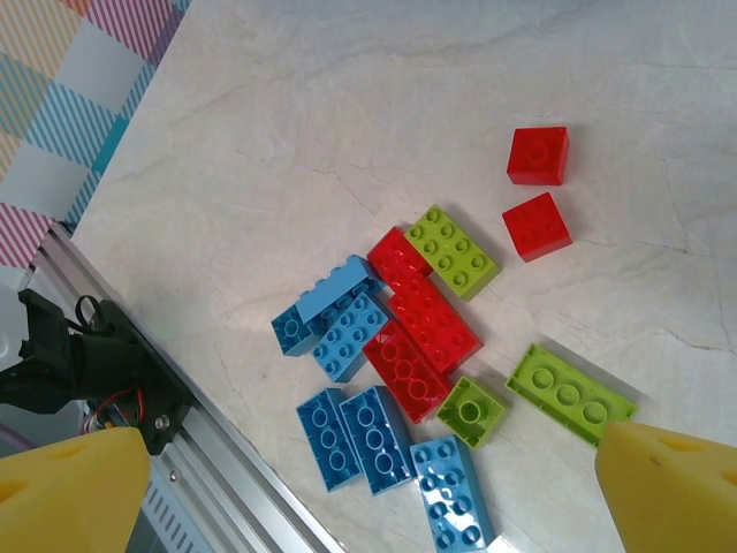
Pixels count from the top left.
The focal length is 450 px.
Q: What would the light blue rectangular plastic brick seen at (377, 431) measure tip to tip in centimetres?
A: 6
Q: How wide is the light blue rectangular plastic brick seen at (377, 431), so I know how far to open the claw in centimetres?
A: 4
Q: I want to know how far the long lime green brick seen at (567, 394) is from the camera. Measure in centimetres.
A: 26
